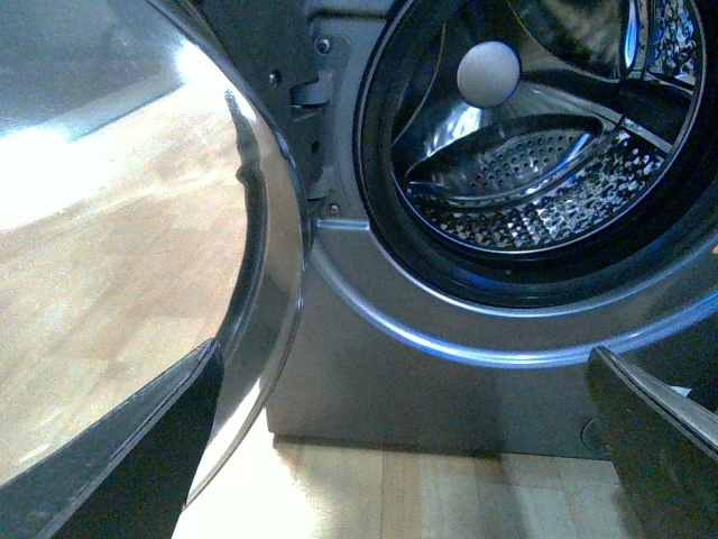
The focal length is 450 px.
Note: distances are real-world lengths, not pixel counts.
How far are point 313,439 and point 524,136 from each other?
65.2cm

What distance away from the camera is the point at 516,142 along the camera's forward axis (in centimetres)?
83.1

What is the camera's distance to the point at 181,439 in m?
0.080

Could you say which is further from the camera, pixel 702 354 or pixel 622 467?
pixel 702 354

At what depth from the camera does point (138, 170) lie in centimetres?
26.1

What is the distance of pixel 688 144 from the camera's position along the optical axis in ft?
1.450

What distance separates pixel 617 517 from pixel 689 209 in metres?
0.425

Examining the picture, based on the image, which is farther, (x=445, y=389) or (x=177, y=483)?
(x=445, y=389)

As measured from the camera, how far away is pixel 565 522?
59.3cm

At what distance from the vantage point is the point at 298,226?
0.258m

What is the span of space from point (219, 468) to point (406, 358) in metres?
0.329

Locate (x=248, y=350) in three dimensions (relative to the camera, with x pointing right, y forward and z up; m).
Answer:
(-0.078, 0.318, -0.053)

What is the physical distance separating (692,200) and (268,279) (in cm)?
42.3

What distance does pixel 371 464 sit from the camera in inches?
25.84

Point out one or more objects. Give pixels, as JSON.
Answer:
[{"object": "washing machine", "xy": [393, 383]}]

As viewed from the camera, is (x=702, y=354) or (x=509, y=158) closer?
(x=702, y=354)

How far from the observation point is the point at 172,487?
0.079 meters

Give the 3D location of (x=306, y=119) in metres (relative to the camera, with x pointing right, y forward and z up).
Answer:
(-0.041, 0.353, 0.123)
